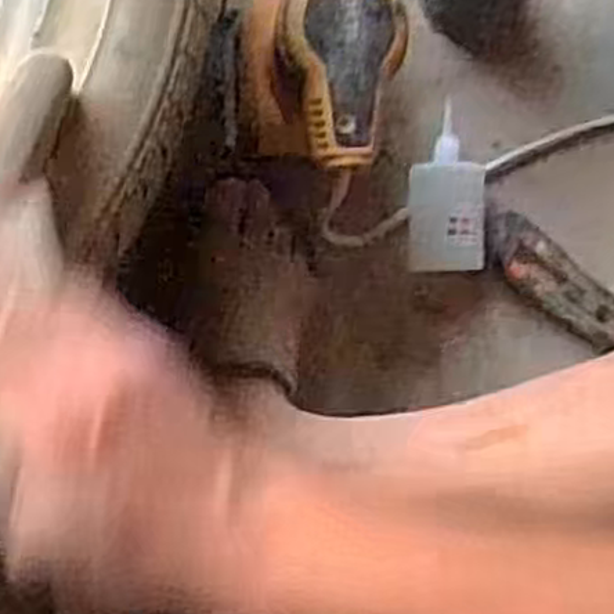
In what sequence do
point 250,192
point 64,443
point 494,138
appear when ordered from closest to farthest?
point 64,443
point 250,192
point 494,138

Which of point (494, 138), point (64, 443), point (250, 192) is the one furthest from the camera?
point (494, 138)

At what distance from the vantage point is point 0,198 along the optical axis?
1.292ft

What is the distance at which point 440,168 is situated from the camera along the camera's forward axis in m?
0.709

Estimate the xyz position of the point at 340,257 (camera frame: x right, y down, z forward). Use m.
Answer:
(0.020, -0.030, 0.682)

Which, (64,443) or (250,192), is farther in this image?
(250,192)

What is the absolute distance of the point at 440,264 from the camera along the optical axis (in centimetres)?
70.9

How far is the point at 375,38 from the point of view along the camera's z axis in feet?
1.968

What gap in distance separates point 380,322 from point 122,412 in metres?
0.370

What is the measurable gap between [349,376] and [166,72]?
0.276 metres

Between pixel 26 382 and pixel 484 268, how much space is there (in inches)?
16.95

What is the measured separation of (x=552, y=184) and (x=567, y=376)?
11.13 inches

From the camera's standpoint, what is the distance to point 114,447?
344 mm

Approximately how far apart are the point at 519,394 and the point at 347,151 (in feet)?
0.549

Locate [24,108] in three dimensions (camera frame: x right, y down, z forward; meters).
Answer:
(-0.116, -0.081, 0.423)

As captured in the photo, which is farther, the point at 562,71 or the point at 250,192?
the point at 562,71

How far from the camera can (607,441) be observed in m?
0.489

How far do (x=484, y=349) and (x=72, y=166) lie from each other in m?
0.364

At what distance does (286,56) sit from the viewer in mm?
599

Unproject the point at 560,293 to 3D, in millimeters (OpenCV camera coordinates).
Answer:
(166, -7, 727)

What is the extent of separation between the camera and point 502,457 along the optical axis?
0.506m

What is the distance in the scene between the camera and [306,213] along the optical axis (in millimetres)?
673
